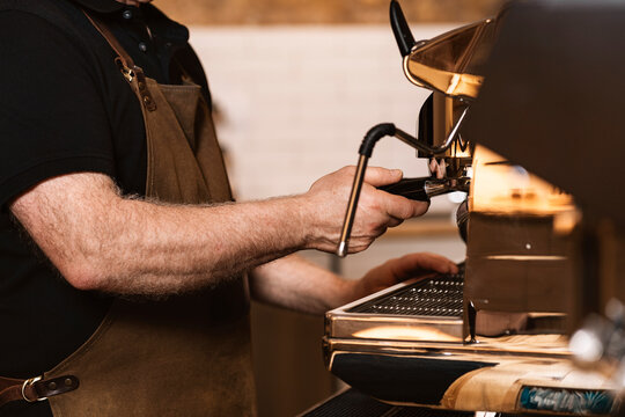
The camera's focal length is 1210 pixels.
[INFO] spatial distance the steam wand at (365, 160) to the drip tray grate at (420, 299) (metres): 0.32
[INFO] deeper of the drip tray grate and the steam wand: drip tray grate
[INFO] the drip tray at (405, 312) distance to camera (metres): 1.54
